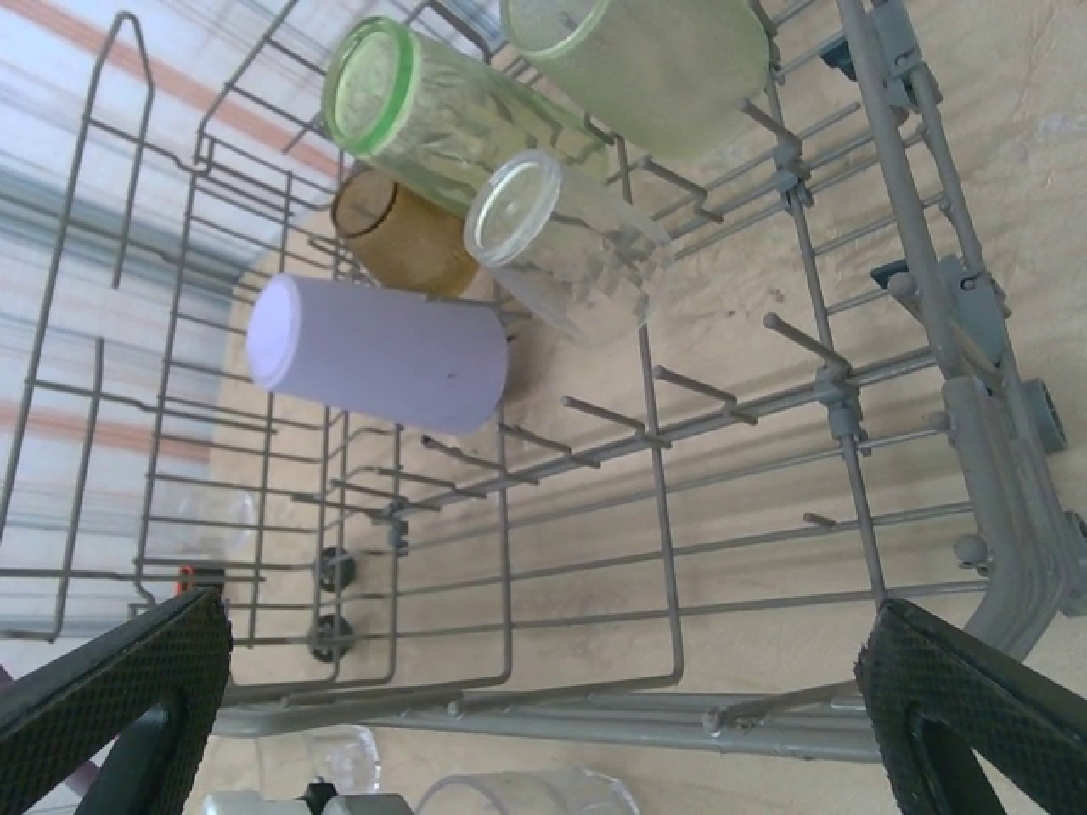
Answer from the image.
Query: Need to know the nearer one: the green cup at pixel column 427, row 102 or the amber cup at pixel column 405, row 230.
Result: The green cup
Query: Looking at this photo, what's the depth of the lavender cup at pixel column 382, row 355?
Result: 351mm
Query: Can you estimate how wide the lavender cup at pixel column 382, row 355 actually is?
Result: 70mm
Query: how long the lavender cup at pixel column 382, row 355 in real life
Result: 145mm
